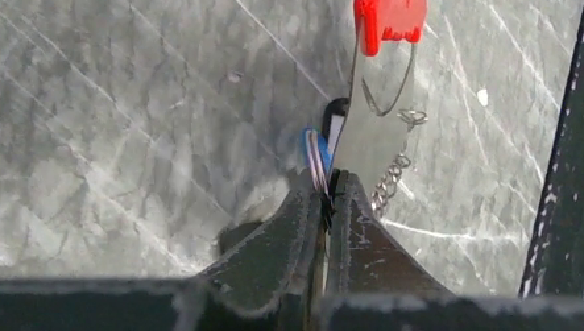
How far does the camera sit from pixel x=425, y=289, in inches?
3.0 in
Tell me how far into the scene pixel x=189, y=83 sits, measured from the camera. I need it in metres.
0.256 m
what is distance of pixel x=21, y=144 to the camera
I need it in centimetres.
22.9 cm
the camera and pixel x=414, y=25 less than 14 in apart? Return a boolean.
True
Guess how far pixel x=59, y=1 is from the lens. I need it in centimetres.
23.2 cm
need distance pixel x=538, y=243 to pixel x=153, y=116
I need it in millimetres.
259 mm
